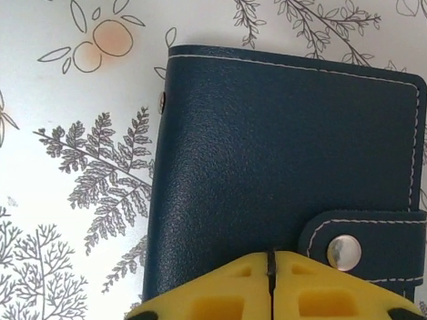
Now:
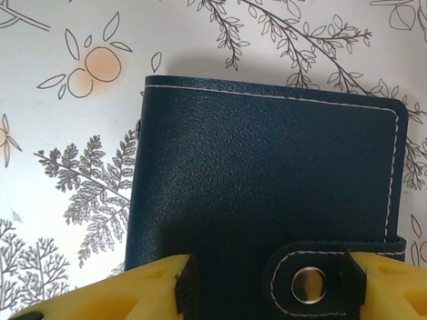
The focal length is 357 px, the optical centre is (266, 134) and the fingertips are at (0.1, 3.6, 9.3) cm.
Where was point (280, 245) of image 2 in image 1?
[315, 214]
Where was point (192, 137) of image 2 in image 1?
[222, 107]
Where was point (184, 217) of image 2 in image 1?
[215, 191]
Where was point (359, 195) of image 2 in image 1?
[385, 165]
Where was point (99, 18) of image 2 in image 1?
out of view
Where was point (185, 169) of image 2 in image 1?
[216, 140]
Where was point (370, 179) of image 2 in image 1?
[394, 149]
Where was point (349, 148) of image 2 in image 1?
[375, 119]
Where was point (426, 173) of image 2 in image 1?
out of view
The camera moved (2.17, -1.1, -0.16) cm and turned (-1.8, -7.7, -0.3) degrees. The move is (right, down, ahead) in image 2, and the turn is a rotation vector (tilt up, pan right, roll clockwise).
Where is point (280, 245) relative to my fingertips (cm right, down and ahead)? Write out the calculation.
Match in image 1: (315, 214)
Lens distortion: small
Corrected for the turn = (315, 214) rotated by (1.8, 7.7, 0.3) degrees = (364, 205)
Shift in x = 364 − 280 = 84 px
Pixels from centre = 364 − 266 = 98 px
Depth = (focal length × move right − pixels from centre × move ahead) ÷ shift = (357 × 2.17 − 98 × (-0.16)) ÷ 84 = (774.69 − (-15.68)) ÷ 84 = 790.37 ÷ 84 = 9.4 cm
Right of the camera = (x − centre x) × depth ÷ focal length = (280 − 266) × 9.4 ÷ 357 = 0.4 cm
Down from the camera = (y − centre y) × depth ÷ focal length = (245 − 134) × 9.4 ÷ 357 = 2.9 cm
Offset = (right, down, depth) − fingertips = (0.4, 2.9, 9.4) − (0.1, 3.6, 9.3) = (0.3, -0.7, 0.1) cm
Is that point where the fingertips would close? yes
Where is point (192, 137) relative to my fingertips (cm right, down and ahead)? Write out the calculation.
Match in image 1: (222, 107)
Lens distortion: small
Corrected for the turn = (222, 107) rotated by (1.8, 7.7, 0.3) degrees = (270, 96)
Shift in x = 270 − 192 = 78 px
Pixels from centre = 270 − 266 = 4 px
Depth = (focal length × move right − pixels from centre × move ahead) ÷ shift = (357 × 2.17 − 4 × (-0.16)) ÷ 78 = (774.69 − (-0.64)) ÷ 78 = 775.33 ÷ 78 = 9.9 cm
Right of the camera = (x − centre x) × depth ÷ focal length = (192 − 266) × 9.9 ÷ 357 = -2.1 cm
Down from the camera = (y − centre y) × depth ÷ focal length = (137 − 134) × 9.9 ÷ 357 = 0.1 cm
Offset = (right, down, depth) − fingertips = (-2.1, 0.1, 9.9) − (0.1, 3.6, 9.3) = (-2.2, -3.5, 0.6) cm
Is that point where the fingertips would close? no
